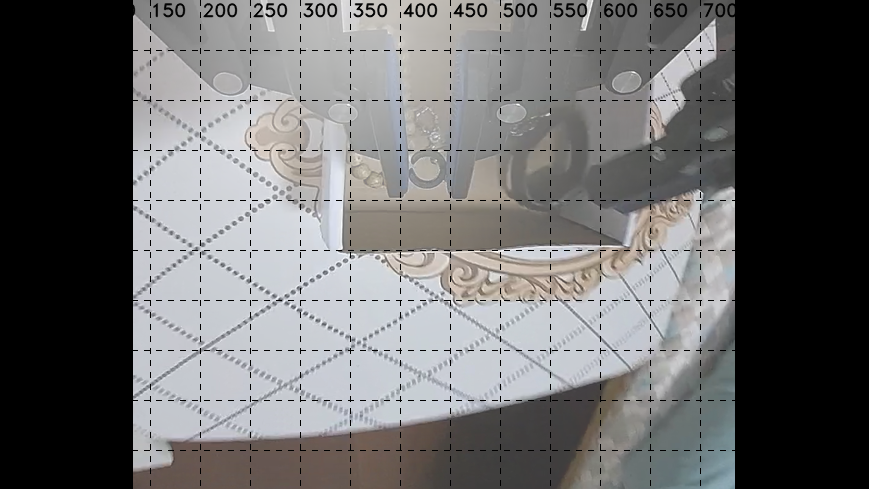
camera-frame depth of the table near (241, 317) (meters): 0.217
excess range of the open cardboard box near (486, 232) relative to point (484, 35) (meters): 0.139
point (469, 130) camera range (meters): 0.087
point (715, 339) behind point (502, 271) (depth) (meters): 0.136
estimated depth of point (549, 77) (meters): 0.067
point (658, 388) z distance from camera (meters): 0.435
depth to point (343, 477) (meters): 0.866
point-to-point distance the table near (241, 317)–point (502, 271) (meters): 0.187
